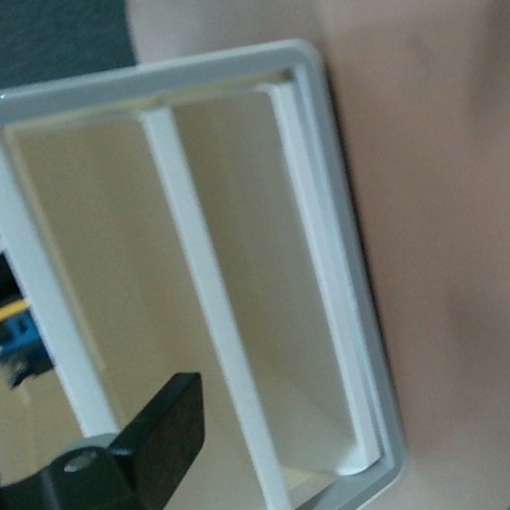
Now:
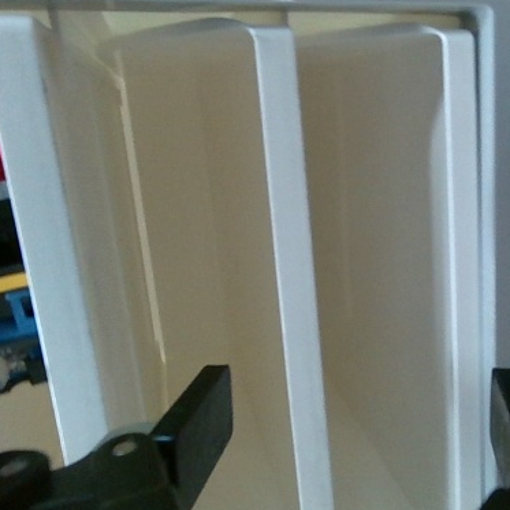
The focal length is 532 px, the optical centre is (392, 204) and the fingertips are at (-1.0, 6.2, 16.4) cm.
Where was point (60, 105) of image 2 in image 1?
[25, 191]
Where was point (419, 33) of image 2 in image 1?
[255, 91]
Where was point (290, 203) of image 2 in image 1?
[191, 221]
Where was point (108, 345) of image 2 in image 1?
[92, 350]
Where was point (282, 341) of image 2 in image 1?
[209, 331]
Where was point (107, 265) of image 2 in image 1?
[74, 294]
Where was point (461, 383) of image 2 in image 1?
[334, 309]
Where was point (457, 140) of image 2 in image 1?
[298, 157]
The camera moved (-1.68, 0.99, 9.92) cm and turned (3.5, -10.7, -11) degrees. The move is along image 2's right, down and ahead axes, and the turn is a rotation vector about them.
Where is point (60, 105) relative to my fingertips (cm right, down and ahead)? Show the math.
Match in image 1: (25, 191)
Lens distortion: small
Corrected for the turn = (25, 191) rotated by (-3.5, 10.7, 11) degrees = (162, 169)
Shift in x = 162 - 60 = 102 px
Pixels from centre = 162 - 392 = -230 px
Depth = (focal length · move right - pixels from centre · move ahead) / shift = (532 · (-1.68) - (-230) · 9.92) / 102 = (-893.76 - (-2281.6)) / 102 = 1387.84 / 102 = 13.6 cm
Right of the camera = (x - centre x) · depth / focal length = (60 - 392) · 13.6 / 532 = -8.5 cm
Down from the camera = (y - centre y) · depth / focal length = (105 - 204) · 13.6 / 532 = -2.5 cm
From the fingertips = (right, down, depth) - fingertips = (-8.5, -2.5, 13.6) - (-1.0, 6.2, 16.4) = (-7.5, -8.7, -2.8) cm
Between the fingers? no
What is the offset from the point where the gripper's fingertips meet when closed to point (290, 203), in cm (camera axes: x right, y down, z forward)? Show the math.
Match in image 1: (191, 221)
Lens distortion: small
Corrected for the turn = (191, 221) rotated by (-3.5, 10.7, 11) degrees = (295, 224)
Shift in y = 224 - 203 = 21 px
Pixels from centre = 224 - 204 = 20 px
Depth = (focal length · move down - pixels from centre · move ahead) / shift = (532 · 0.99 - 20 · 9.92) / 21 = (526.68 - 198.4) / 21 = 328.28 / 21 = 15.6 cm
Right of the camera = (x - centre x) · depth / focal length = (290 - 392) · 15.6 / 532 = -3.0 cm
Down from the camera = (y - centre y) · depth / focal length = (203 - 204) · 15.6 / 532 = 0.0 cm
From the fingertips = (right, down, depth) - fingertips = (-3.0, 0.0, 15.6) - (-1.0, 6.2, 16.4) = (-2.0, -6.2, -0.8) cm
Between the fingers? no
